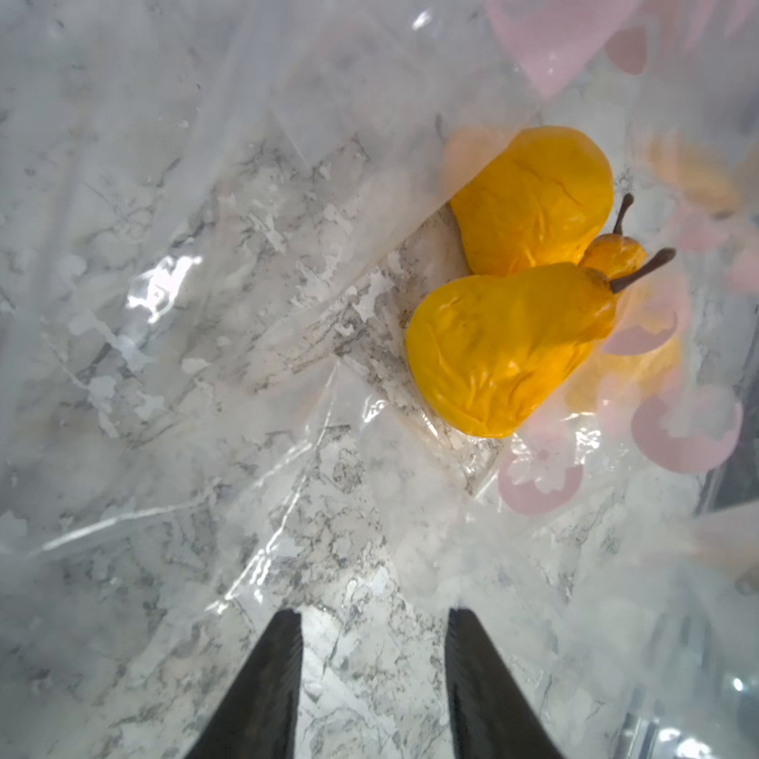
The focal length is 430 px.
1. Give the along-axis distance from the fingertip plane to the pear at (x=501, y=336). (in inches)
About 3.6 in.
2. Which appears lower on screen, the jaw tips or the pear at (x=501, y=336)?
In the image, the jaw tips appear lower than the pear at (x=501, y=336).
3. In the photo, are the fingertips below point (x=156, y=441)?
Yes.
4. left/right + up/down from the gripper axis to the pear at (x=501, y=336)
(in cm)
Move 5.2 cm to the right and 3.1 cm up.
